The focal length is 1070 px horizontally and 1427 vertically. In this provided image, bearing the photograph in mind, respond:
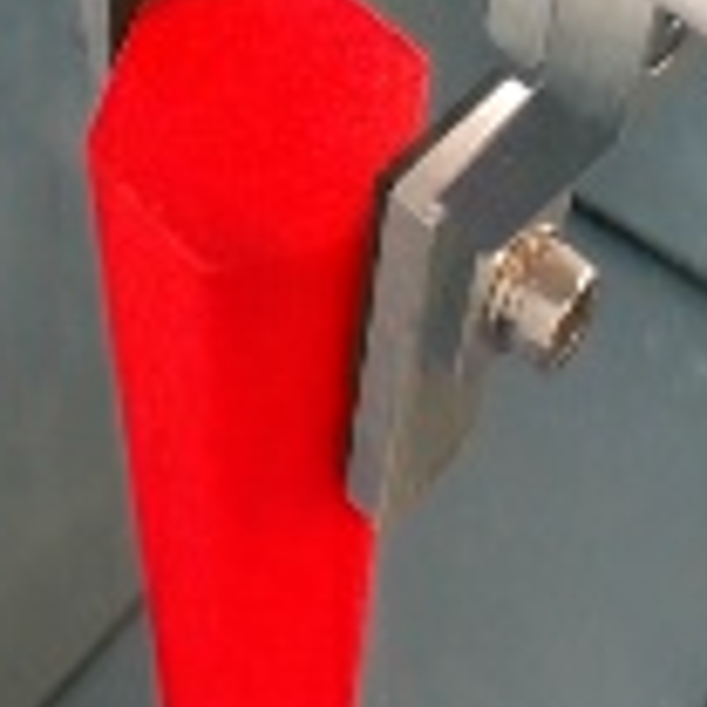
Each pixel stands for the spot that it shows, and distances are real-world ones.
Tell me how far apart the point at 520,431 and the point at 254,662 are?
1.300ft

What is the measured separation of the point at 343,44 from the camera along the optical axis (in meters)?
0.130

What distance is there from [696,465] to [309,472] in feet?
1.446

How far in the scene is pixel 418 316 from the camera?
11.4cm

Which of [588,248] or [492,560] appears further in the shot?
[588,248]

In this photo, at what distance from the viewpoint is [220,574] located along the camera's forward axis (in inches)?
5.73

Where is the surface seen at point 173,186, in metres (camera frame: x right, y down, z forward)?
(-0.020, -0.014, 0.118)

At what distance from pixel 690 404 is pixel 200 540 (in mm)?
464

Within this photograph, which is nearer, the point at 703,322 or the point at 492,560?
the point at 492,560

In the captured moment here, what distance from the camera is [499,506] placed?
51.5 centimetres

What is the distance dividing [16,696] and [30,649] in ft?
0.052

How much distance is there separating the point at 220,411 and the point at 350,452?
20 mm

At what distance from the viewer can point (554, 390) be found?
0.563 m

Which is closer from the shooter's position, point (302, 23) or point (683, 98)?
point (302, 23)

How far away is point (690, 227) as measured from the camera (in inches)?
24.35

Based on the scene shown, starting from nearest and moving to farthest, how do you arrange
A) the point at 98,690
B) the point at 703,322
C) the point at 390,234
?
the point at 390,234, the point at 98,690, the point at 703,322

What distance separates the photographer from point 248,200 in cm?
11.7

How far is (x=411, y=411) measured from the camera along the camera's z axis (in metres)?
0.125

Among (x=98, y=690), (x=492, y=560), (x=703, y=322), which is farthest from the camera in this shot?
(x=703, y=322)

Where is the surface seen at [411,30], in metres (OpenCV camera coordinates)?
(0.029, -0.127, 0.597)

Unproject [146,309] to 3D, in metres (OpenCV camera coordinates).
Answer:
(-0.025, -0.004, 0.127)

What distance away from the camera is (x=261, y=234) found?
115 mm
